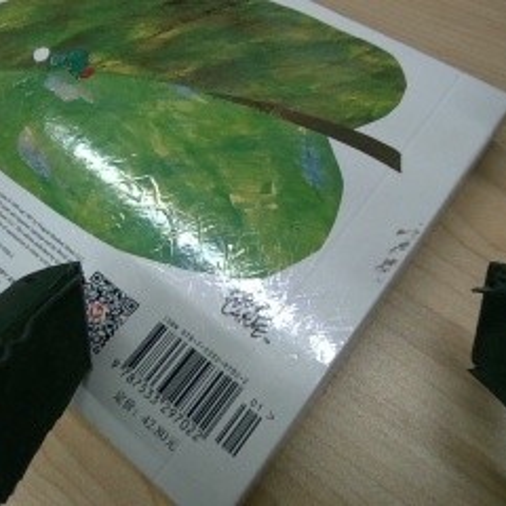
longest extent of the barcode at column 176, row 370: 2 cm
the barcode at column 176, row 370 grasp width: 1 cm
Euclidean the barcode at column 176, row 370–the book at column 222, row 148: 5 cm
